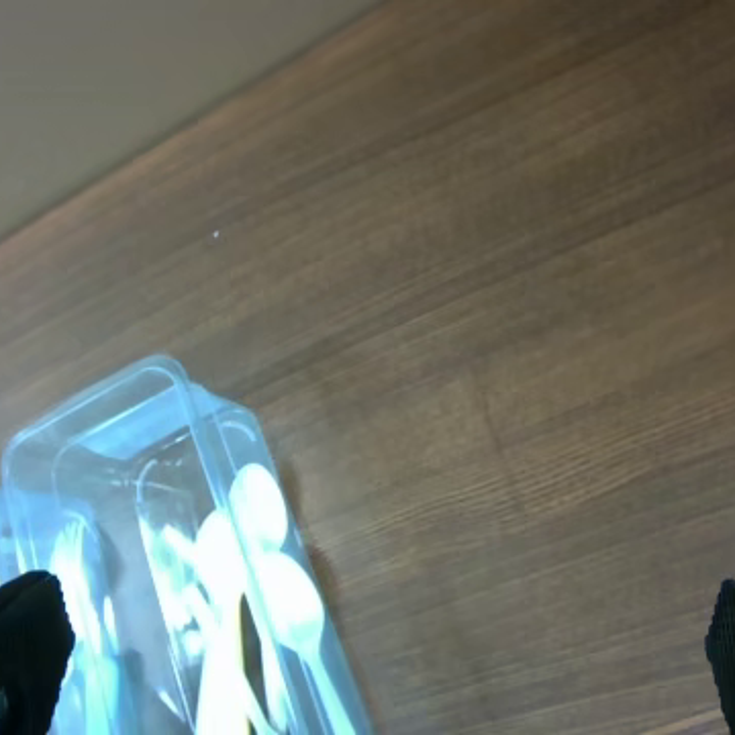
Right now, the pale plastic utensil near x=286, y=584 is 34.0 cm from the gripper tips.
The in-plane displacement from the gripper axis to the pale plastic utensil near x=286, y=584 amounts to 6.5 cm left and 22.5 cm down.
